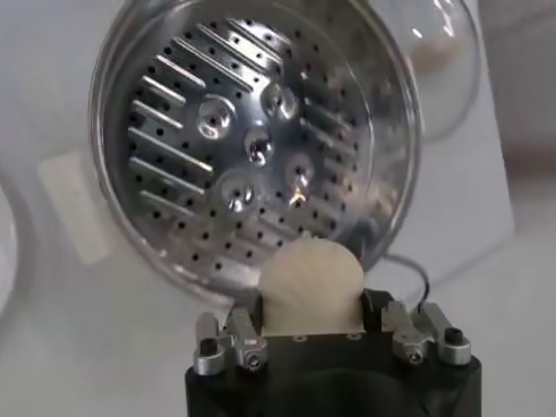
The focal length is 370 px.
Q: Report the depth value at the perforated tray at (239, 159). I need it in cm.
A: ~37.2 centimetres
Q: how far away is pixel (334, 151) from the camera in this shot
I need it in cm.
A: ~41.5 centimetres
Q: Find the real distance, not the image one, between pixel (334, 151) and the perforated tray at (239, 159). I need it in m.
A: ~0.111 metres
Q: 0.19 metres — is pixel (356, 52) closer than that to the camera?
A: no
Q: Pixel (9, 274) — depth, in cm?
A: ~41.6 centimetres
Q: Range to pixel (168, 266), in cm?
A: ~28.9 centimetres
